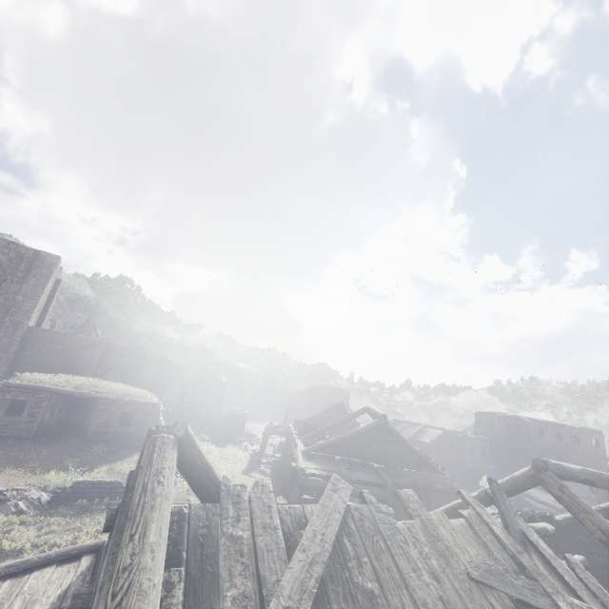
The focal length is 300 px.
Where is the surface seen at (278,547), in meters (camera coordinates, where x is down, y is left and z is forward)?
(2.99, 0.32, 3.75)

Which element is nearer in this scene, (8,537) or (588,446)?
(8,537)

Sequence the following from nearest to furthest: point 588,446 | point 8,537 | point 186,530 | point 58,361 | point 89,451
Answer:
point 186,530, point 8,537, point 89,451, point 58,361, point 588,446

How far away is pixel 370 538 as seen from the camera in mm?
4395

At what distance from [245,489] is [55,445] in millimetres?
18857

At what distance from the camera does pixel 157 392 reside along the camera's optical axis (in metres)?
28.2

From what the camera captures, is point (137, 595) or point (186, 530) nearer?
point (137, 595)

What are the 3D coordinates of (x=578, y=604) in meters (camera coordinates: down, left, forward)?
(4.49, -4.10, 4.56)

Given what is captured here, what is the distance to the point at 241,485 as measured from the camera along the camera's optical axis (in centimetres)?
437

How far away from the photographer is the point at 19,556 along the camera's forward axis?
10.1 metres

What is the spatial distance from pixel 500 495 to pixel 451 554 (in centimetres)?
221

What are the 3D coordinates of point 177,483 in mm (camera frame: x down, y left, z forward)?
(9848, 6975, 16719)

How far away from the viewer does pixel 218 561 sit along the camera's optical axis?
3.42m

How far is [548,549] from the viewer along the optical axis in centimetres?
546

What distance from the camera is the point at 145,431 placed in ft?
65.3

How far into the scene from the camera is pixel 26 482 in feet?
44.9

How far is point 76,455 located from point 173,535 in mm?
18056

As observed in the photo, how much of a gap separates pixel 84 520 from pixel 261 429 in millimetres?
37901

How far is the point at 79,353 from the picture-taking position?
25.4 meters

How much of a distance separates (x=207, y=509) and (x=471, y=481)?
4086 cm

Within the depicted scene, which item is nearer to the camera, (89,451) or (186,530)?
(186,530)

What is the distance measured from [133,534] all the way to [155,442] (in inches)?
47.3

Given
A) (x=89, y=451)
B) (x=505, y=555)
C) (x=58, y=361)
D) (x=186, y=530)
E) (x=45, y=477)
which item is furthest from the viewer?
(x=58, y=361)
